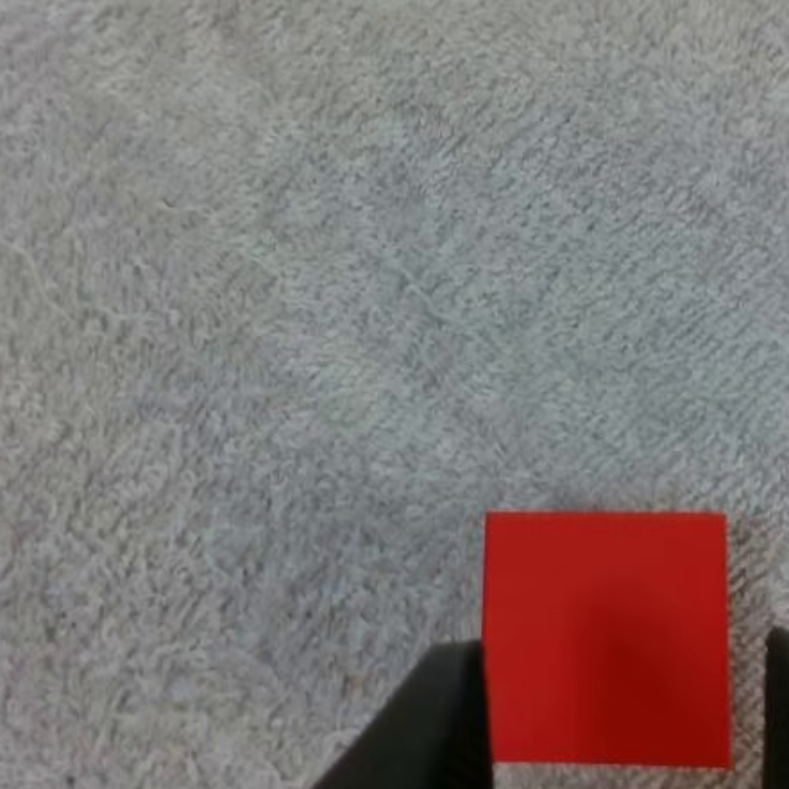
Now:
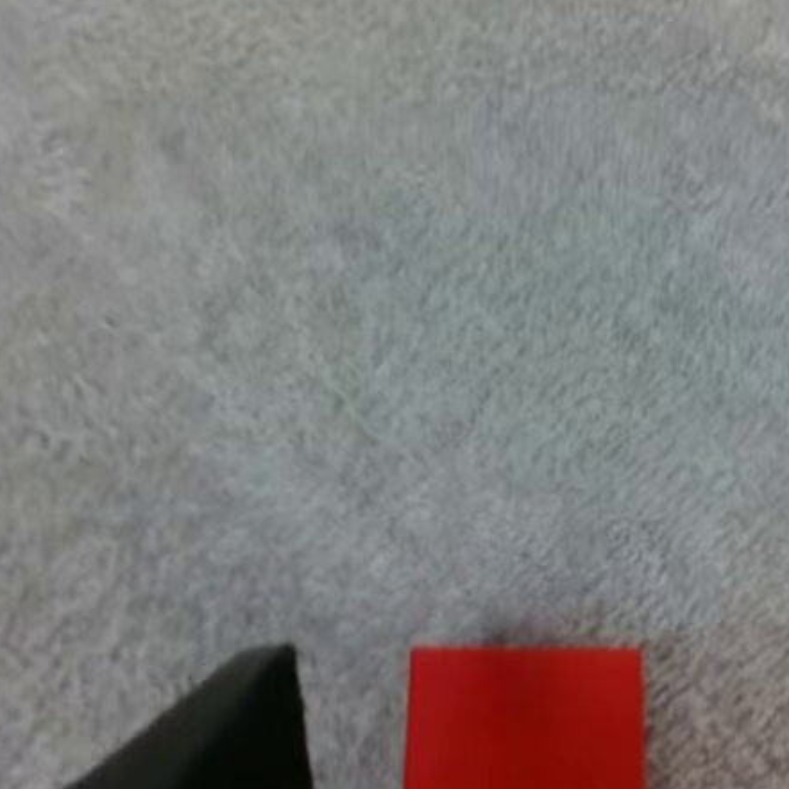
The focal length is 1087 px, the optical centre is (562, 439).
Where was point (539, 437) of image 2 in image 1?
[610, 316]
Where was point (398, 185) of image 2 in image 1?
[459, 55]
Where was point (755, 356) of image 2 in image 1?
out of view
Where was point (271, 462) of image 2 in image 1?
[334, 344]
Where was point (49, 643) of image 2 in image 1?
[114, 528]
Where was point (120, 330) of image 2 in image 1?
[178, 211]
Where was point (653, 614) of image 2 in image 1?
[731, 497]
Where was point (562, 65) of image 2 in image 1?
out of view
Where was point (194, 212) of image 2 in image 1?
[250, 88]
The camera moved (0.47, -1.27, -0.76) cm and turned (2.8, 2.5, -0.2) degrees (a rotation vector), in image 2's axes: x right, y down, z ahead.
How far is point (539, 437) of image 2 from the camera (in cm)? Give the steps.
Same point in image 1: (610, 316)
Lens distortion: small
Corrected for the turn = (610, 316) rotated by (-2.8, -2.5, 0.2) degrees = (563, 370)
Disparity in y = 370 - 437 = -67 px
Pixels from centre = 370 - 439 = -69 px
Depth = (focal length * move down - pixels from centre * move ahead) / disparity = (1087 * (-1.27) - (-69) * (-0.76)) / (-67) = (-1380.49 - 52.44) / (-67) = -1432.93 / (-67) = 21.4 cm
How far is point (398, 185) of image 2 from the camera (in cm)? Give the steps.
Same point in image 1: (459, 55)
Lens distortion: small
Corrected for the turn = (459, 55) rotated by (-2.8, -2.5, 0.2) degrees = (414, 112)
Disparity in y = 112 - 185 = -73 px
Pixels from centre = 112 - 439 = -327 px
Depth = (focal length * move down - pixels from centre * move ahead) / disparity = (1087 * (-1.27) - (-327) * (-0.76)) / (-73) = (-1380.49 - 248.52) / (-73) = -1629.01 / (-73) = 22.3 cm
